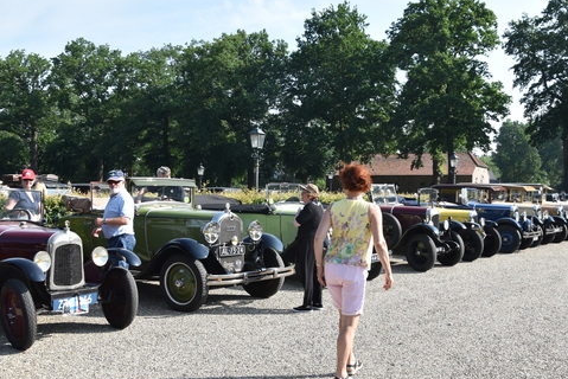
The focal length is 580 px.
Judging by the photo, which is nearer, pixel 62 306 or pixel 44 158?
pixel 62 306

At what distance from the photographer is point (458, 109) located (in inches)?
1340

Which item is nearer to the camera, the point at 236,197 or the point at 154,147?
the point at 236,197

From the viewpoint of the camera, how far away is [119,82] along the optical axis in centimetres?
5351

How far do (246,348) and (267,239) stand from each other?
3043mm

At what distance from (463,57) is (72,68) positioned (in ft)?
117

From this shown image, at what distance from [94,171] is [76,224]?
52664 millimetres

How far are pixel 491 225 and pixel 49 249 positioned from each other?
38.9 ft

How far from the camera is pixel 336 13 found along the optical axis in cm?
4279

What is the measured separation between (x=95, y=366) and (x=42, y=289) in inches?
46.2

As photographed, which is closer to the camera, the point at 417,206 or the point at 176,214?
the point at 176,214

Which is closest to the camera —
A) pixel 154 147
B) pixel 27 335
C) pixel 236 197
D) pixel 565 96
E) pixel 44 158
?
pixel 27 335

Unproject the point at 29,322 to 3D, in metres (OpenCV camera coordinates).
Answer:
(-2.35, 1.23, 5.55)

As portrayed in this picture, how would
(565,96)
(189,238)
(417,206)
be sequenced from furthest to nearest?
(565,96) > (417,206) > (189,238)

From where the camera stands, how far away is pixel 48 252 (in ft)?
19.6

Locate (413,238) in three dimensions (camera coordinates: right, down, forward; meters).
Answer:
(2.59, 0.98, 11.53)

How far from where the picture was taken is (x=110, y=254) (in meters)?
6.87

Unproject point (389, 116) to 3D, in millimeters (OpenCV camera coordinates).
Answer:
(7247, -5004, 39793)

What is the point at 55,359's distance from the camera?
5.46m

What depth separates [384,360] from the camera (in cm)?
521

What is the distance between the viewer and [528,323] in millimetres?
6635

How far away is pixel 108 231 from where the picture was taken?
715 cm

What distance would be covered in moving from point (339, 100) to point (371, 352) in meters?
35.2
